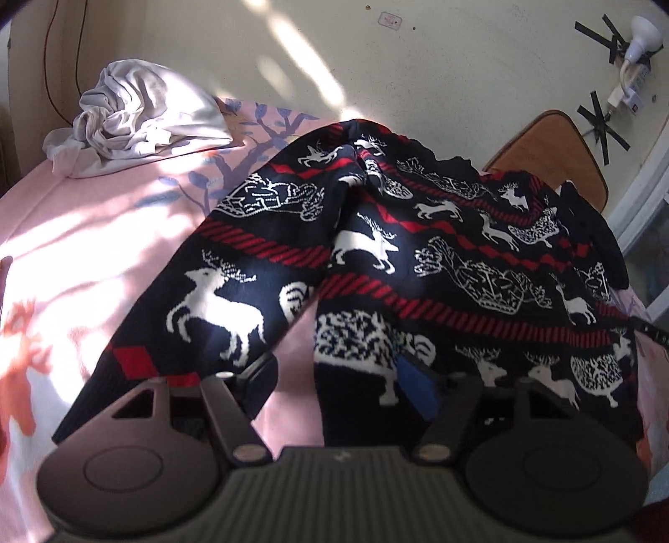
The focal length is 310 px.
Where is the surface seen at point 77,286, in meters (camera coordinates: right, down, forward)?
(-0.184, 0.000, 0.159)

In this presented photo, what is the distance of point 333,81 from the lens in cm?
42.1

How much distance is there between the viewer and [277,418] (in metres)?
0.156

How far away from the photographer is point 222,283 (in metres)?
0.195

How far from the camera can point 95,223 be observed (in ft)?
0.648

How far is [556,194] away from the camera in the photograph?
0.425 metres

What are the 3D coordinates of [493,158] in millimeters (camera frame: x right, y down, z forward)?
(296, -253, 526)

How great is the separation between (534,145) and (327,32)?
17.21 inches

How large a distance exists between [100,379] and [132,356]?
0.080ft

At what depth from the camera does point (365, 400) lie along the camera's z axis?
0.557 feet

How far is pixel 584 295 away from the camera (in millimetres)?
331

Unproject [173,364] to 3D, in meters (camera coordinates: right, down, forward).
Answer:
(-0.093, 0.042, 0.149)

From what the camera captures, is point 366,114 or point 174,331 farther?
point 366,114

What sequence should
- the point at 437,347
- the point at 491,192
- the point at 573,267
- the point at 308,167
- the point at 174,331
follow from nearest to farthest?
1. the point at 174,331
2. the point at 437,347
3. the point at 308,167
4. the point at 573,267
5. the point at 491,192

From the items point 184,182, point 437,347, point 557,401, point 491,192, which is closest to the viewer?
point 557,401

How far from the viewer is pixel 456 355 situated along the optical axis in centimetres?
21.5

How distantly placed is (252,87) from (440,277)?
0.420m

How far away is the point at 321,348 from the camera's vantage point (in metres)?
0.188

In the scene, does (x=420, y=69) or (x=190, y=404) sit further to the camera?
(x=420, y=69)

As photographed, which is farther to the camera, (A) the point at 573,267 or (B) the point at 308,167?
(A) the point at 573,267

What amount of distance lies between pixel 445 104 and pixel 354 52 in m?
0.179

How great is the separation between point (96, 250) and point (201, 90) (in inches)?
11.34

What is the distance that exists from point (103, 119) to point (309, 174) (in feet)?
0.863
